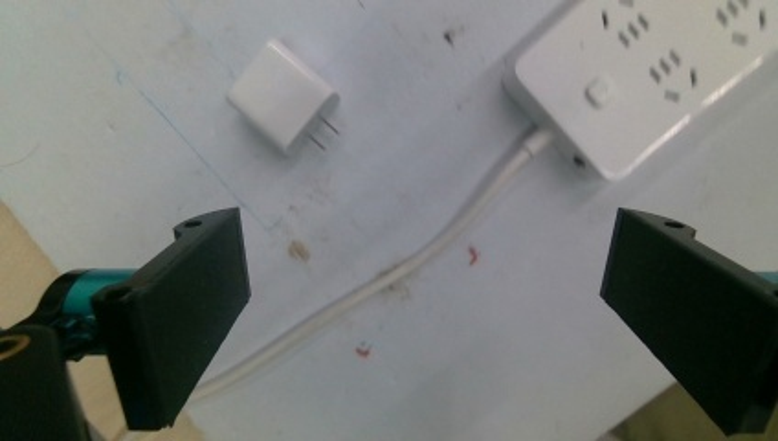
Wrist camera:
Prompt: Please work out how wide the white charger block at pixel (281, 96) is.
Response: roughly 0.049 m

